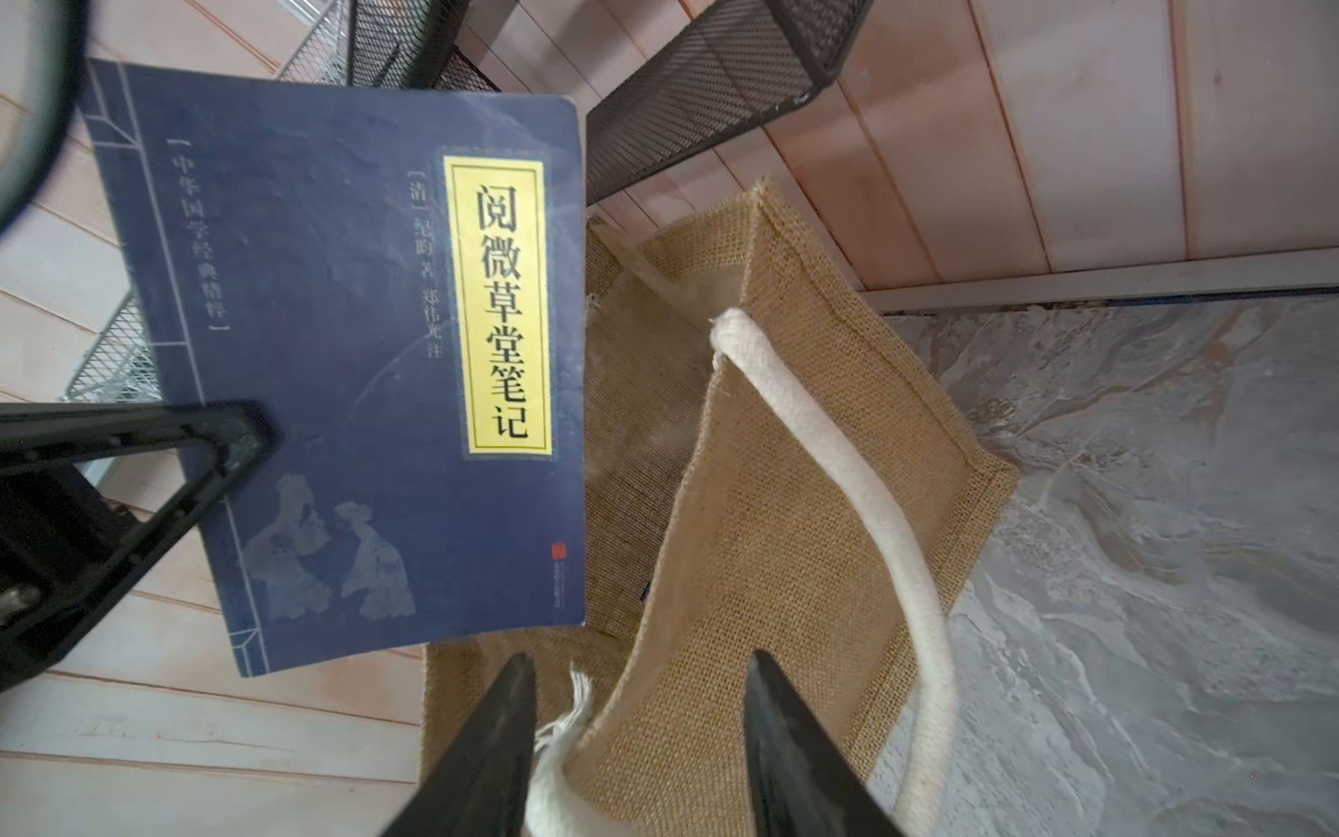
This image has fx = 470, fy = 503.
how long is the thing, the navy book at x=347, y=348
Answer in cm. Answer in JSON.
Answer:
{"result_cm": 16.6}
